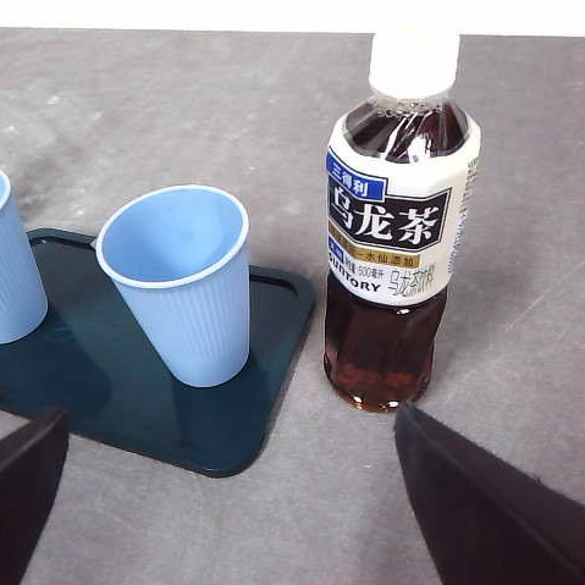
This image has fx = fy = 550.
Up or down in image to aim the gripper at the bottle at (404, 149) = up
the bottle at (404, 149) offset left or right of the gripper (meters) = right: 0.06
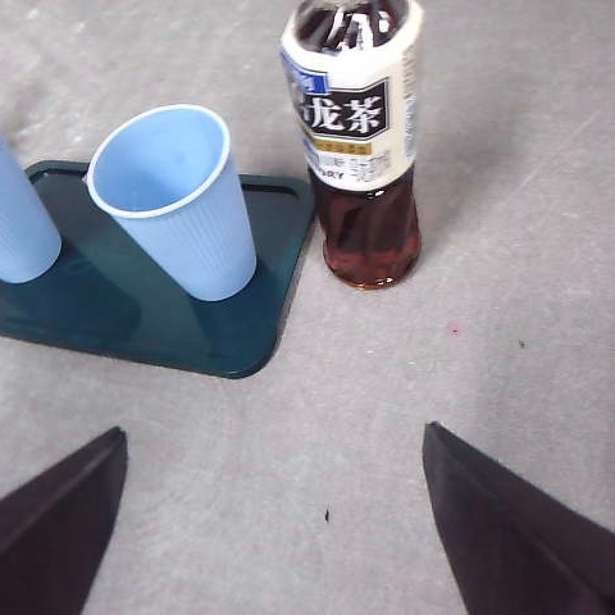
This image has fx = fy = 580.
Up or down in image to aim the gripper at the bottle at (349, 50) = up
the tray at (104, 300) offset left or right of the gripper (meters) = left: 0.12
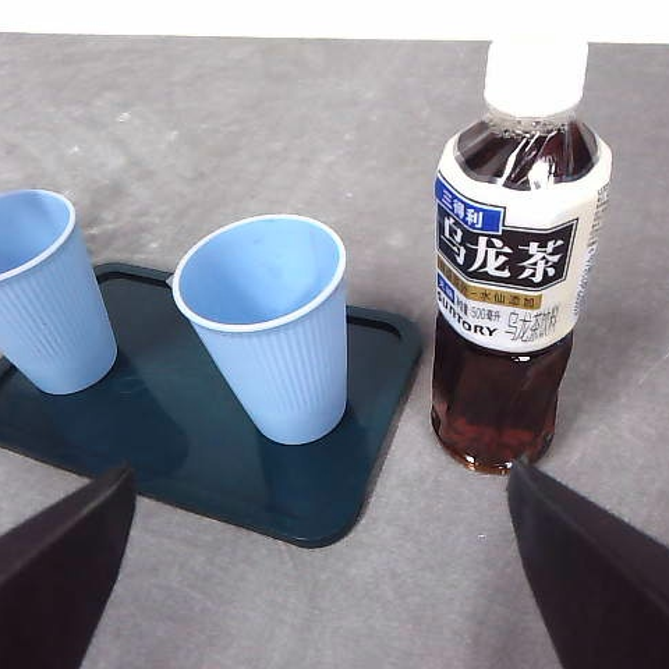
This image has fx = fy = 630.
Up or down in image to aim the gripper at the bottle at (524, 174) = up
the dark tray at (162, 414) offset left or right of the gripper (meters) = left: 0.09
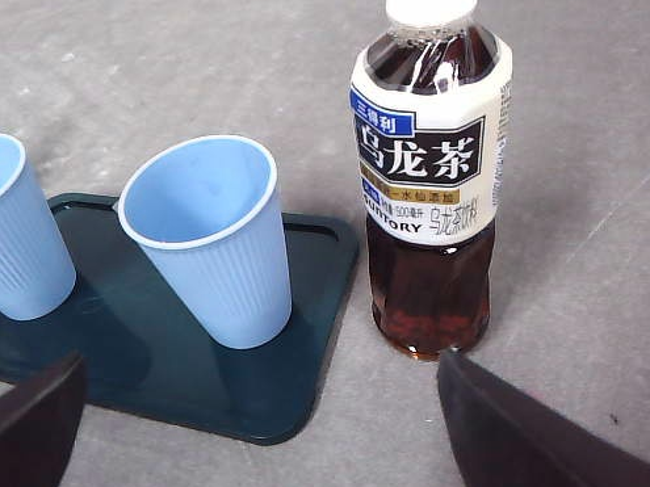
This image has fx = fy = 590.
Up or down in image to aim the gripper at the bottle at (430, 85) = up
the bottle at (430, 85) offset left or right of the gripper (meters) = right: 0.06
